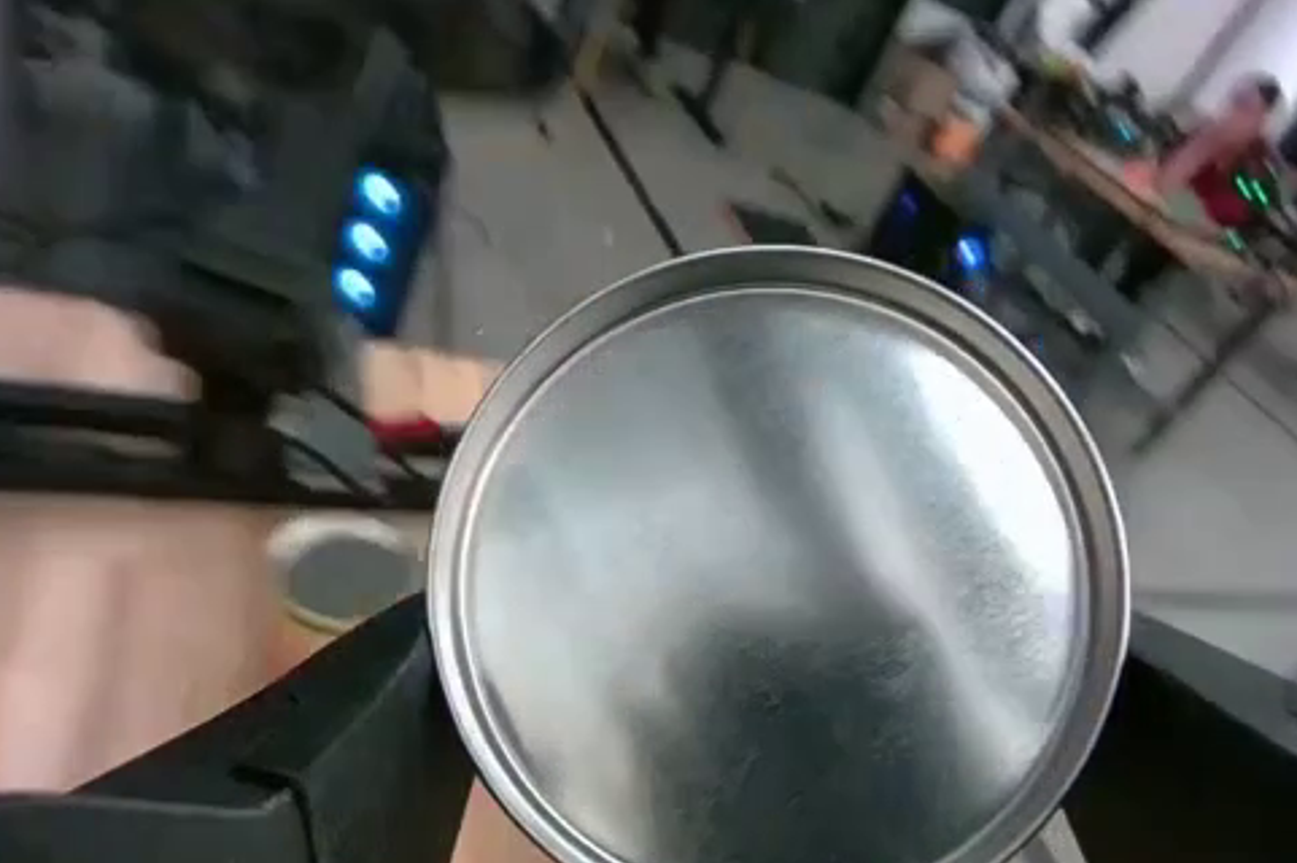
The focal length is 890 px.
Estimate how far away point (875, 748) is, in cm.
9.0
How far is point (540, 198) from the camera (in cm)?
293.5
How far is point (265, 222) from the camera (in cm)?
46.1
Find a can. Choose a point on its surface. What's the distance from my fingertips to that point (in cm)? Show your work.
Where the fingertips would meet: at (781, 622), depth ≈ 10.9 cm
Can: at (780, 564), depth ≈ 9.5 cm
Ahead = object depth - fingertip depth = 9.5 - 10.9 = -1.4 cm
Right of the fingertips ≈ -0.1 cm
Down from the fingertips ≈ -0.8 cm
Straight-line distance = sqrt(ahead^2 + right^2 + down^2) = sqrt((-1.4)^2 + (-0.1)^2 + (-0.8)^2) = 1.6 cm
